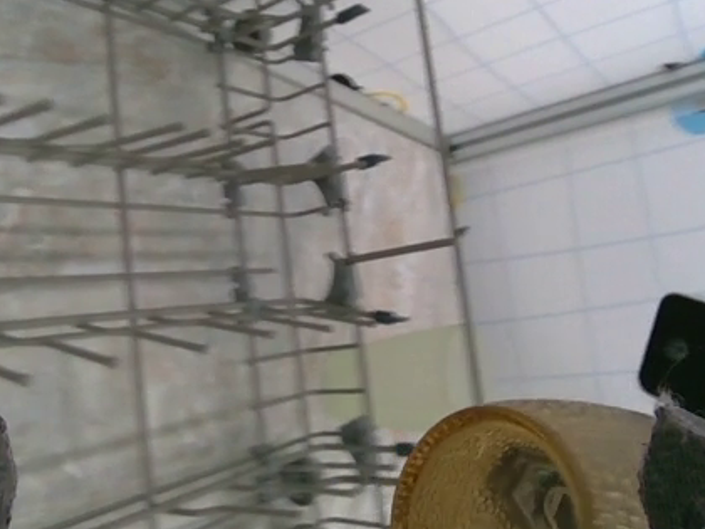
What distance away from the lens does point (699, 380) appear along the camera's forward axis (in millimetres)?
244

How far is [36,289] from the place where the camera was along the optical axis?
1.133 ft

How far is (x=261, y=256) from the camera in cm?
49.7

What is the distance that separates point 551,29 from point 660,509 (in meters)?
0.588

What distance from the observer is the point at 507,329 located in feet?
2.699

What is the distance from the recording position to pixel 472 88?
28.25 inches

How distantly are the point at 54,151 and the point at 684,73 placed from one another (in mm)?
639

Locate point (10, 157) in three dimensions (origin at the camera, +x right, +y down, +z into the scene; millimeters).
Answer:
(-185, -58, 343)

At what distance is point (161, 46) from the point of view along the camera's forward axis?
443mm

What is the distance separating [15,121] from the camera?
0.347 m

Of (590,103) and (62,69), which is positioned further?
(590,103)

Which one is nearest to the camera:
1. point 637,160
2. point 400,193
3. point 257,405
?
point 257,405

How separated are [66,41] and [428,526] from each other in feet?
1.165

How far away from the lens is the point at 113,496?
1.205ft

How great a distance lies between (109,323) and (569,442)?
1.007 feet

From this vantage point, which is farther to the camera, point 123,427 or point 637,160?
point 637,160

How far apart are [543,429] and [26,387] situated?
0.935 feet

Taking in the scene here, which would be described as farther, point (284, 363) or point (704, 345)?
point (284, 363)

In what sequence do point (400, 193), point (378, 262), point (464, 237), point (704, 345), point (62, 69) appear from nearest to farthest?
point (704, 345) → point (62, 69) → point (378, 262) → point (400, 193) → point (464, 237)

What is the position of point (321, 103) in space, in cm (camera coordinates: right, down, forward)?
(-2.9, -14.9, 60.0)

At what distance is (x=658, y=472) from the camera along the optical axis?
96mm

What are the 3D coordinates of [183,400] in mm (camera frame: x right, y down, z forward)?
(-107, 85, 417)

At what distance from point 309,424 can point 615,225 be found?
44.6 centimetres
